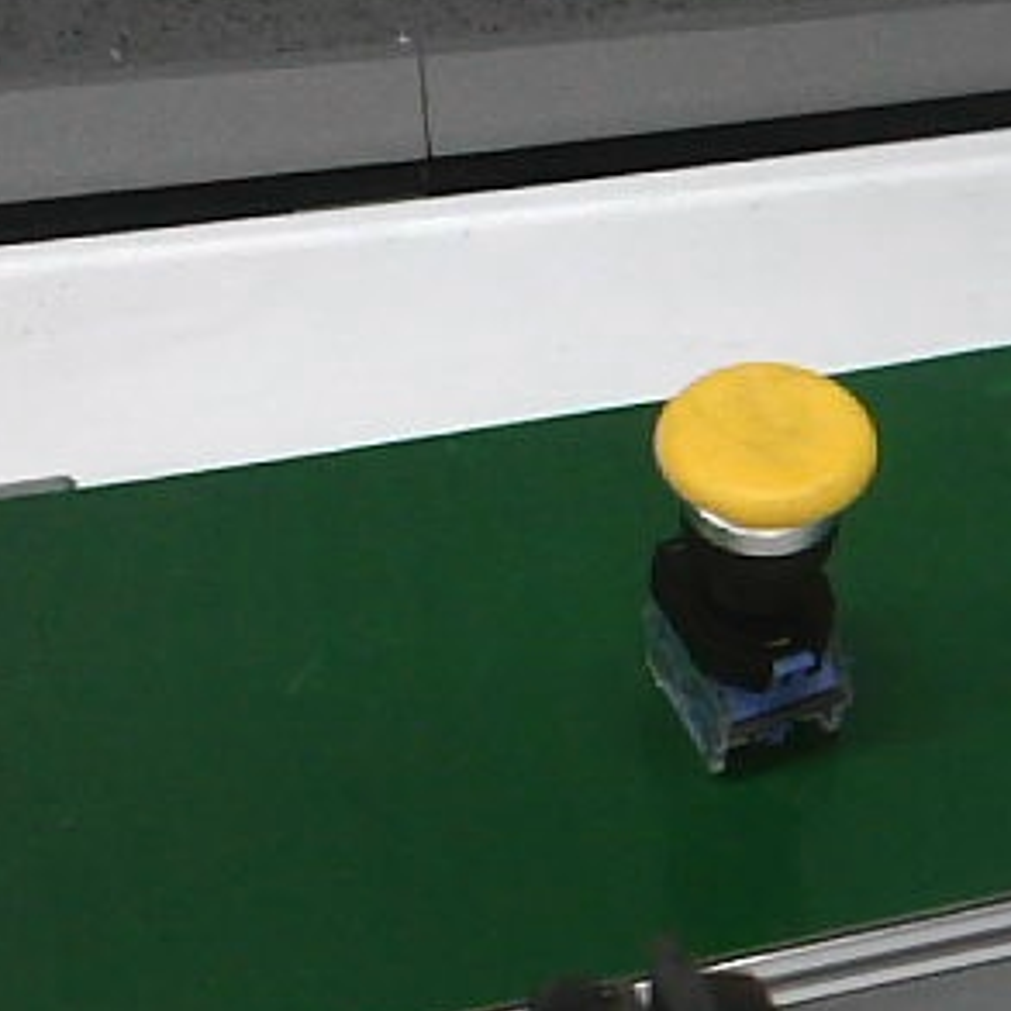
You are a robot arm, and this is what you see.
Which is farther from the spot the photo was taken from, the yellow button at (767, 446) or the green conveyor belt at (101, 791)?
the green conveyor belt
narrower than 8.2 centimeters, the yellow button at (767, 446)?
yes
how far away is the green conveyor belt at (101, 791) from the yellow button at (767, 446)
5.9 inches
